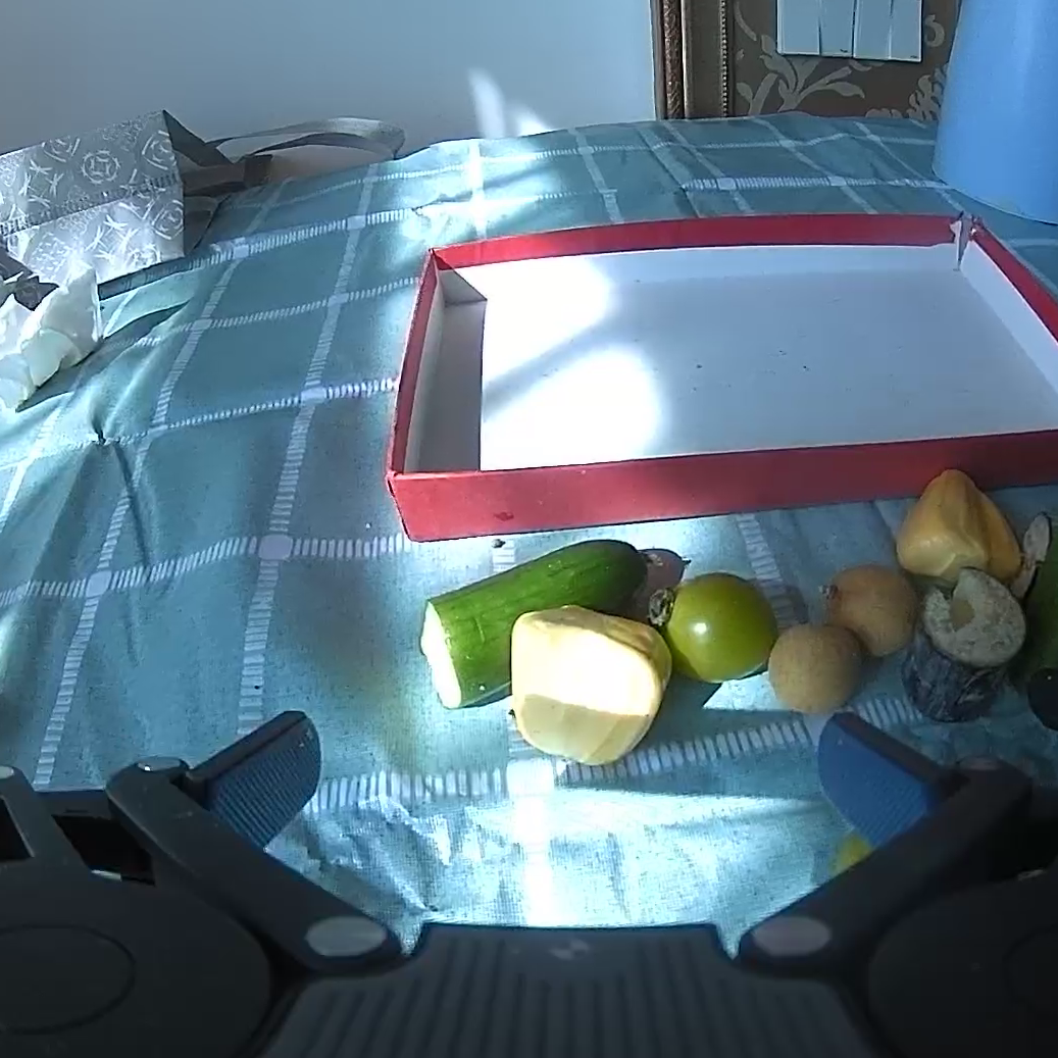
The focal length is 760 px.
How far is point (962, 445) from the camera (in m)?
0.254
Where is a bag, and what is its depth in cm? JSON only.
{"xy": [101, 204], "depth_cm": 45.7}
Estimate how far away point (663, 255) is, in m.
0.393
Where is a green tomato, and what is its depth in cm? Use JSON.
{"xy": [722, 626], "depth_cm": 21.6}
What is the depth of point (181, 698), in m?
0.236
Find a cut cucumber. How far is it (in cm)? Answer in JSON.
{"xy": [534, 601], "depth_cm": 22.2}
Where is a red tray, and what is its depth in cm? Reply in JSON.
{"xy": [758, 489], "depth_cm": 27.0}
